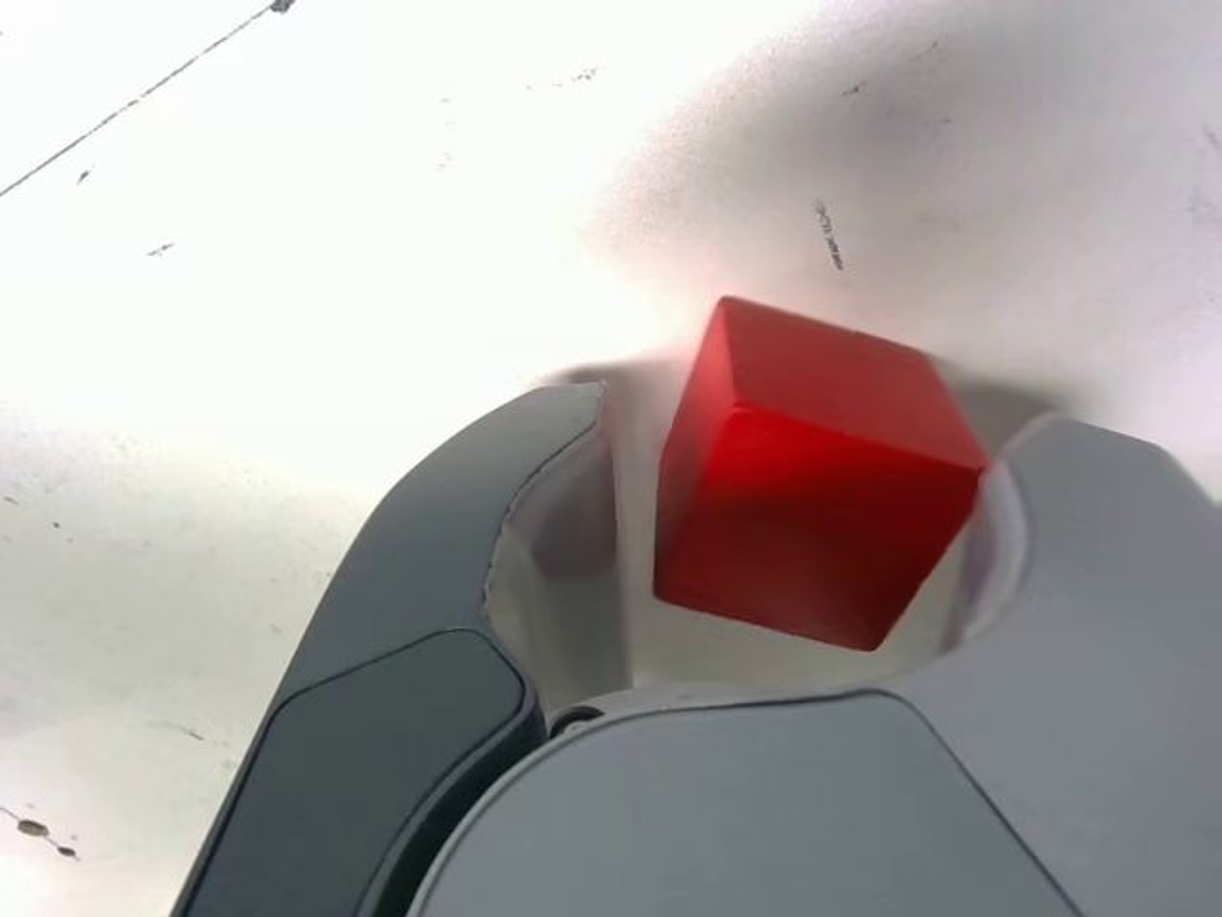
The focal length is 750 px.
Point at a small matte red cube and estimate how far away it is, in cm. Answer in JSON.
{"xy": [816, 472], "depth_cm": 10.2}
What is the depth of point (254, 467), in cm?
16.6
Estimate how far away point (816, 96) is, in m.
0.115
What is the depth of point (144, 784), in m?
0.245
